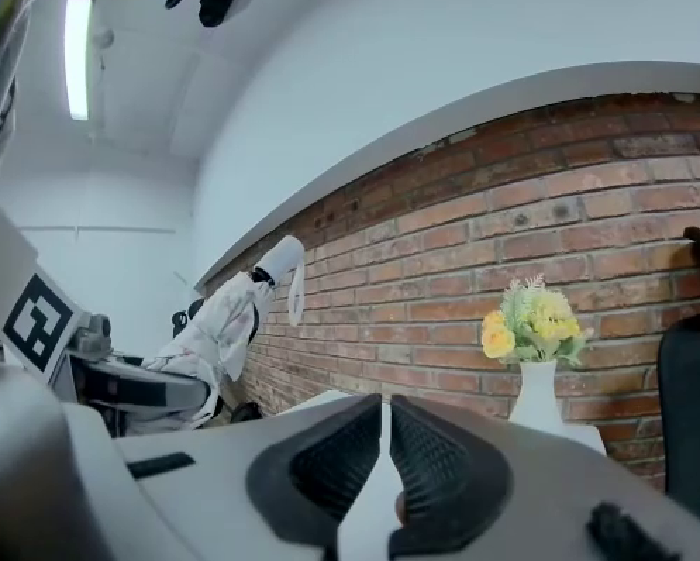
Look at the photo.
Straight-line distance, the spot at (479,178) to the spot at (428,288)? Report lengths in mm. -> Roughly 292mm.
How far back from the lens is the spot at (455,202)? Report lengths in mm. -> It's 455mm away.
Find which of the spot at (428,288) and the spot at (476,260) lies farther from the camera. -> I think the spot at (428,288).
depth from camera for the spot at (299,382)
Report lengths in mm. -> The spot at (299,382) sits about 932mm away.
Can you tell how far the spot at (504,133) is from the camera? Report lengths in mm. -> Somewhere near 360mm.
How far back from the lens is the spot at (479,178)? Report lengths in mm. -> The camera is 411mm from the spot at (479,178).
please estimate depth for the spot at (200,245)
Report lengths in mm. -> About 1959mm.
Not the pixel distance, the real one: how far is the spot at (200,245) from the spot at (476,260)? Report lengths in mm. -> Roughly 2366mm.
